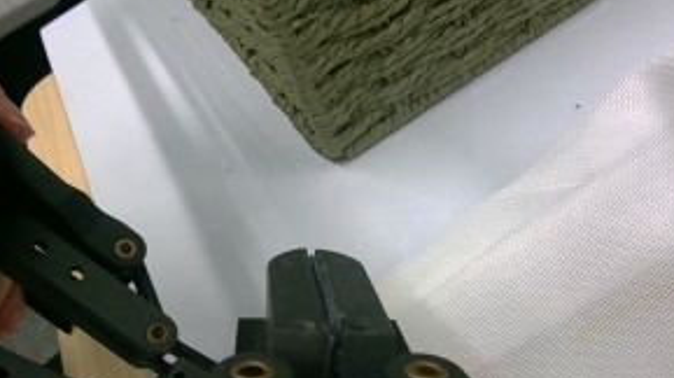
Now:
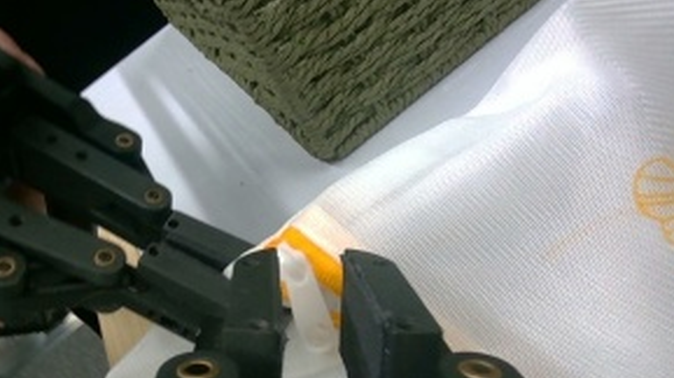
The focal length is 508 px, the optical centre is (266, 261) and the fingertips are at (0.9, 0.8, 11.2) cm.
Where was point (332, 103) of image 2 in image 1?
[349, 98]
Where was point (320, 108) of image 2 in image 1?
[335, 102]
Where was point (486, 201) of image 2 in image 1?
[527, 277]
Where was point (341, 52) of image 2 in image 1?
[370, 41]
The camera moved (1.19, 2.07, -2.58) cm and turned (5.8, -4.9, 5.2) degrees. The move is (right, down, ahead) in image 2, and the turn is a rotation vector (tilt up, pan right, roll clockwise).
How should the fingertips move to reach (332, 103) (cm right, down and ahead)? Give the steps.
Same point in image 1: (349, 98)
Lens distortion: small
With the camera's turn undone = (349, 98) rotated by (-5.8, 4.9, -5.2) degrees = (379, 142)
Shift in x = 379 - 332 = 47 px
Pixels from centre = 379 - 266 = 113 px
Depth = (focal length * move right - pixels from centre * move ahead) / shift = (508 * 1.19 - 113 * (-2.58)) / 47 = (604.52 - (-291.54)) / 47 = 896.06 / 47 = 19.1 cm
Right of the camera = (x - centre x) * depth / focal length = (332 - 266) * 19.1 / 508 = 2.5 cm
Down from the camera = (y - centre y) * depth / focal length = (103 - 261) * 19.1 / 508 = -5.9 cm
Offset = (right, down, depth) - fingertips = (2.5, -5.9, 19.1) - (0.9, 0.8, 11.2) = (1.6, -6.7, 7.9) cm
Between the fingers? no
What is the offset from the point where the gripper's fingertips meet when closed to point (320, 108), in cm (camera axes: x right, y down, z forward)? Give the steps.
Same point in image 1: (335, 102)
Lens distortion: small
With the camera's turn undone = (335, 102) rotated by (-5.8, 4.9, -5.2) degrees = (365, 148)
Shift in x = 365 - 320 = 45 px
Pixels from centre = 365 - 266 = 99 px
Depth = (focal length * move right - pixels from centre * move ahead) / shift = (508 * 1.19 - 99 * (-2.58)) / 45 = (604.52 - (-255.42)) / 45 = 859.94 / 45 = 19.1 cm
Right of the camera = (x - centre x) * depth / focal length = (320 - 266) * 19.1 / 508 = 2.0 cm
Down from the camera = (y - centre y) * depth / focal length = (108 - 261) * 19.1 / 508 = -5.8 cm
Offset = (right, down, depth) - fingertips = (2.0, -5.8, 19.1) - (0.9, 0.8, 11.2) = (1.1, -6.6, 7.9) cm
Between the fingers? no
